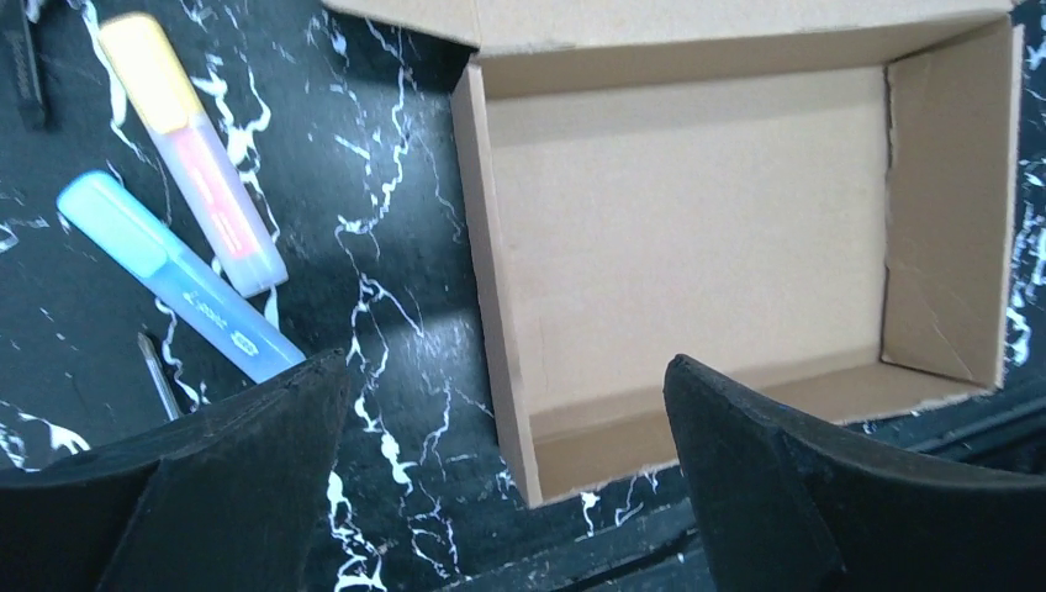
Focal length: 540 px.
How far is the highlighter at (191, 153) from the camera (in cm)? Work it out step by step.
Physical size ~ 2.4 cm
Edges: (166, 167), (218, 139)
Size in pixels = sqrt((218 - 166)**2 + (167 - 139)**2) = 59 px
Distance = focal length * physical size / size in pixels = 540 * 2.4 / 59 = 22.0 cm
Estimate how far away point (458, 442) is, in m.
0.28
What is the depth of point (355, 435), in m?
0.27
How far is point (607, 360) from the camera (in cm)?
29.1
